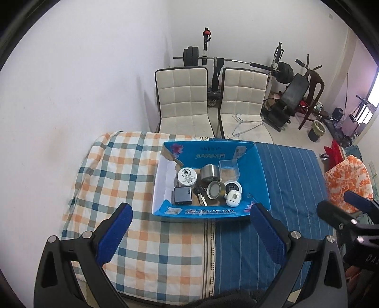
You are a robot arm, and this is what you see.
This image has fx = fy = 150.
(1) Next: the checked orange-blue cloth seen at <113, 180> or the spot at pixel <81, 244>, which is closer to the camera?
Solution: spot at pixel <81, 244>
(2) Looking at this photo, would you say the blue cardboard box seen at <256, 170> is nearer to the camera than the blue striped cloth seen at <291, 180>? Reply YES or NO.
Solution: YES.
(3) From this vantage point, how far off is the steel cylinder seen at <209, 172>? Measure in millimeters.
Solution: 477
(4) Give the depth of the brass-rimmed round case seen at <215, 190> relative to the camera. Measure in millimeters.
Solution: 467
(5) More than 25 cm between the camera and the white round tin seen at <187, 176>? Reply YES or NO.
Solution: YES.
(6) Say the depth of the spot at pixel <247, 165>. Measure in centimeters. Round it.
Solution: 49
